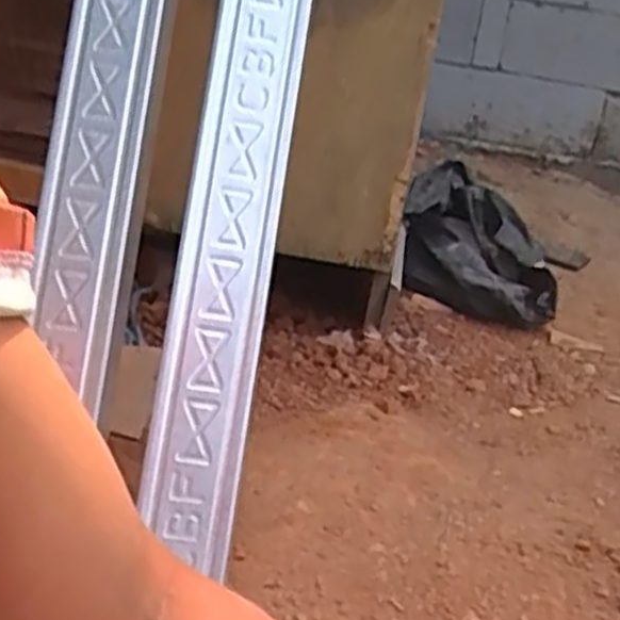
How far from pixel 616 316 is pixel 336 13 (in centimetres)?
72.0

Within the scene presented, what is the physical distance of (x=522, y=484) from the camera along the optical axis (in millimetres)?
873

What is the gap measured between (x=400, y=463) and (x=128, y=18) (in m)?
0.485

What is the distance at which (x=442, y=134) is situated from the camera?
2406 mm

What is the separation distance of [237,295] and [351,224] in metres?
0.422

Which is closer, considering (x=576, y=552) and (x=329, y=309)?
(x=576, y=552)

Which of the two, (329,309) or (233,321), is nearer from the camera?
(233,321)

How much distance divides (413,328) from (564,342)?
0.243 metres

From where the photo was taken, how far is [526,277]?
1306 mm

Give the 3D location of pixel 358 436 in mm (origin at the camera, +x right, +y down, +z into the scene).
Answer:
(51, 132, 882)

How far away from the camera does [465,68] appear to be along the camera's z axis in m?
2.290

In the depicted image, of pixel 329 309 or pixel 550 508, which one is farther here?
pixel 329 309

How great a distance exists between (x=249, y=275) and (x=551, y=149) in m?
1.897

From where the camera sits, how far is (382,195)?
1.037m

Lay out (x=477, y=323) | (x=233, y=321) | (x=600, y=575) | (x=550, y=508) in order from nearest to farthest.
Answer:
(x=233, y=321) → (x=600, y=575) → (x=550, y=508) → (x=477, y=323)

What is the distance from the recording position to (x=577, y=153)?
7.538 feet

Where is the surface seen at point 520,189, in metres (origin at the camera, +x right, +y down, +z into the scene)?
(0.489, -0.281, 1.956)

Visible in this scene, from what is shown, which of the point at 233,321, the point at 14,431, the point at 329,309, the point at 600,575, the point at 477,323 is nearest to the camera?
the point at 14,431

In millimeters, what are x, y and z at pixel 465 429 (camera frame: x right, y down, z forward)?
(181, 140, 981)

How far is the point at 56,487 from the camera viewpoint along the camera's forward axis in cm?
25.9

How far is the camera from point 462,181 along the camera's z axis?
4.489 ft

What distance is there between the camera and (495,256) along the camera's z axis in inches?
51.83

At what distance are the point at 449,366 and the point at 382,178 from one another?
0.896 ft
